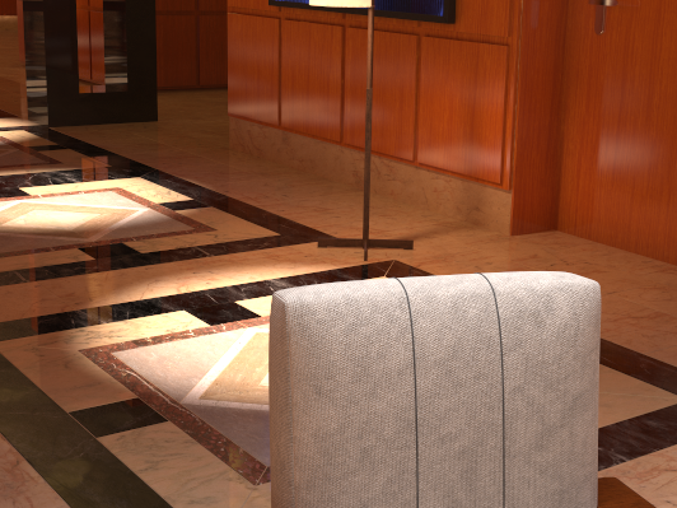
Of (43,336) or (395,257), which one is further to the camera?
(395,257)

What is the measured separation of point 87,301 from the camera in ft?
16.2

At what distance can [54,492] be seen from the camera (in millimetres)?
3200

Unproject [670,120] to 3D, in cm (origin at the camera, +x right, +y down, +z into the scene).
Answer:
(167, -68, 558)

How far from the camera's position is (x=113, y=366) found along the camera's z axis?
13.7ft

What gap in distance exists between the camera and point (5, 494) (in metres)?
3.18

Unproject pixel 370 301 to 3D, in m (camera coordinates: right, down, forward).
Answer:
(0.05, 0.07, 1.74)

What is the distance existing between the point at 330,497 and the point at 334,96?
19.3ft

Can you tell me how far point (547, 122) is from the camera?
618cm

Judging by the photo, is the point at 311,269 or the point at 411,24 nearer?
the point at 311,269

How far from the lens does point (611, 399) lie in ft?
12.8

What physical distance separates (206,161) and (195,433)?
16.0 feet

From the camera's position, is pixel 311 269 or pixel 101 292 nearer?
pixel 101 292

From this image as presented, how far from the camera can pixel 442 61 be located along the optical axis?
6.46 meters

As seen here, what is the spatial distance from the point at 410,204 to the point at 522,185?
3.21 feet

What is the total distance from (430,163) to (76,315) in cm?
264

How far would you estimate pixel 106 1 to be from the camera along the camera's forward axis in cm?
1011

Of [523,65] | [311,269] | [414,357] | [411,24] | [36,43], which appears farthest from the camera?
[36,43]

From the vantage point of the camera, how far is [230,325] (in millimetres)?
4635

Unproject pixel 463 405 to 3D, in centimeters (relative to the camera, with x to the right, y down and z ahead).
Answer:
(20, 24, 176)

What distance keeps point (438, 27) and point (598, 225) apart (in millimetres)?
1477

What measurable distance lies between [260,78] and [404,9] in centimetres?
188

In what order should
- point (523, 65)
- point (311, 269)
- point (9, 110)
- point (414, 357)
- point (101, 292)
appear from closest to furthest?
point (414, 357) < point (101, 292) < point (311, 269) < point (523, 65) < point (9, 110)
